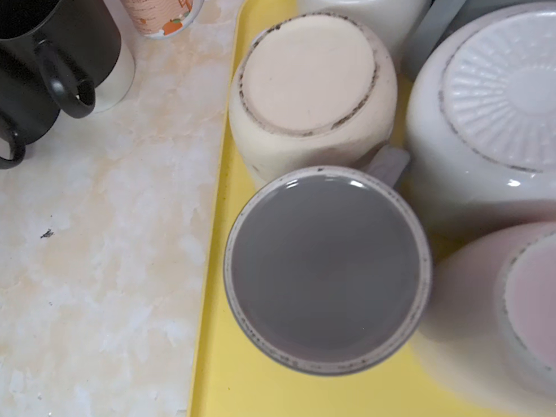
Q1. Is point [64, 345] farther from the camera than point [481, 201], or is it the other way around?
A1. point [64, 345]

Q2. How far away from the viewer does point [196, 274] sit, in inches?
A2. 10.8

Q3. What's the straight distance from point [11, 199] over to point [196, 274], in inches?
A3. 8.1

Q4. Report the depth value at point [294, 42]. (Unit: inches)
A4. 8.1

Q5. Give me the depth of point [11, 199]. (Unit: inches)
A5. 12.7

